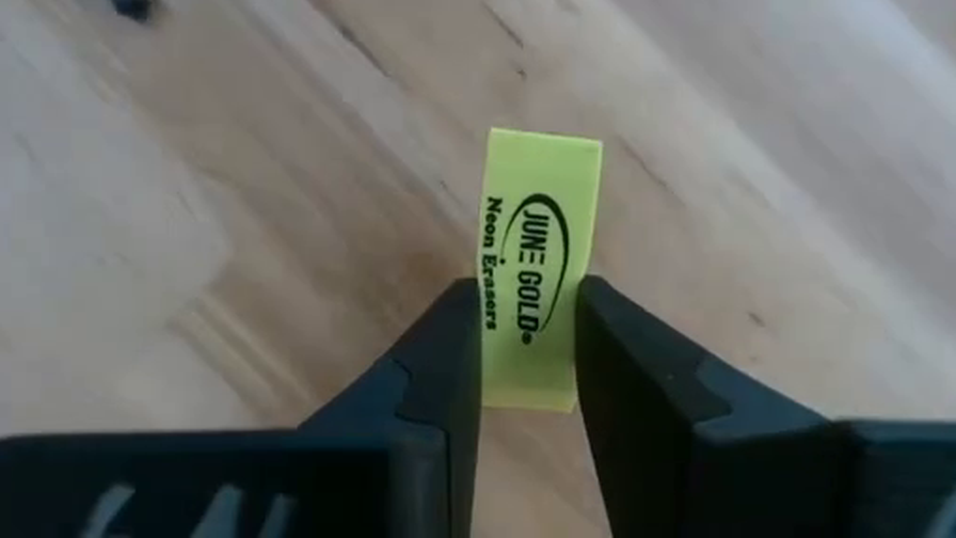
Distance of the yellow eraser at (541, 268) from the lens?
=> 4.1 inches
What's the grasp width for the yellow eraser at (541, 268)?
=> 0.7 inches
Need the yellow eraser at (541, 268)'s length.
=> 1.9 inches
